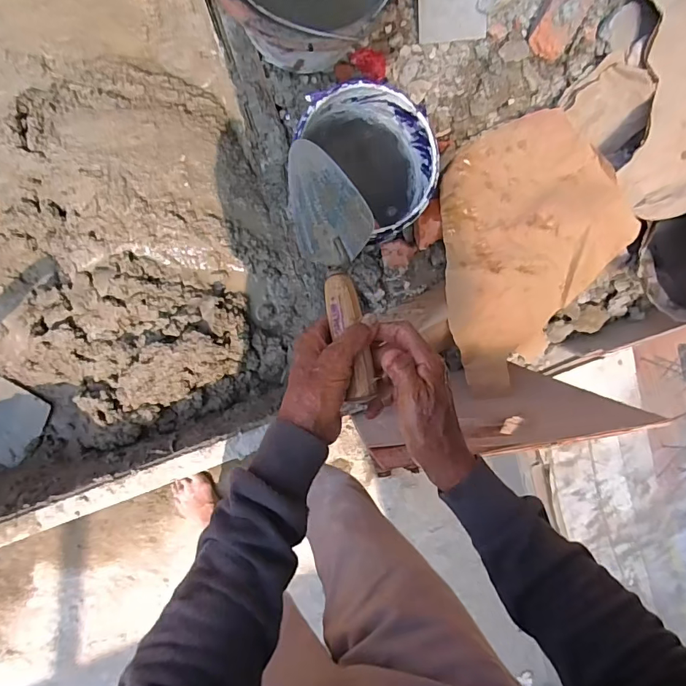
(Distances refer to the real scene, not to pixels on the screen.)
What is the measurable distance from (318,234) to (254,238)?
44.4cm

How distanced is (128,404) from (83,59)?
70.5 centimetres

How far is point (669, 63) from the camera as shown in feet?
2.011

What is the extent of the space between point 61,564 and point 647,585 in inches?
57.12

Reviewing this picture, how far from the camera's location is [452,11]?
0.621 meters

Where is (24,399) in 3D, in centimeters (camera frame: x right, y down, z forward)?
(-70.3, 12.5, 96.2)

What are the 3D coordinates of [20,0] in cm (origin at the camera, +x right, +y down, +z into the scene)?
(-63.4, -67.2, 85.7)

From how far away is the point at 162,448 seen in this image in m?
0.767

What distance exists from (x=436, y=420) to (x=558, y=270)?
0.471 m

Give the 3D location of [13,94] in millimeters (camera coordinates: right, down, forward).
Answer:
(-667, -503, 882)

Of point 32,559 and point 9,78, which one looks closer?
point 9,78

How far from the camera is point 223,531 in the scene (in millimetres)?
312

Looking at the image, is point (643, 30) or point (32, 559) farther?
point (32, 559)

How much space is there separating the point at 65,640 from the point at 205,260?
994mm

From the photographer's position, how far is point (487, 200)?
699 mm

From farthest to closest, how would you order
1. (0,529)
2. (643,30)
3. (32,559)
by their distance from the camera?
(32,559), (0,529), (643,30)

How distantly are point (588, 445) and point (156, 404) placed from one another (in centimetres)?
97.4

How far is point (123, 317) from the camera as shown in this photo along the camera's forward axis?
2.704 ft

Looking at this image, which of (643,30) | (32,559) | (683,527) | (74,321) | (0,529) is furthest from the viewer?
(683,527)

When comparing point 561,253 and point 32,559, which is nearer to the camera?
point 561,253

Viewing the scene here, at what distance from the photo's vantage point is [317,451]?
0.357 m

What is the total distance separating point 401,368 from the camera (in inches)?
14.66

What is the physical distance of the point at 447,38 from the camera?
2.115ft
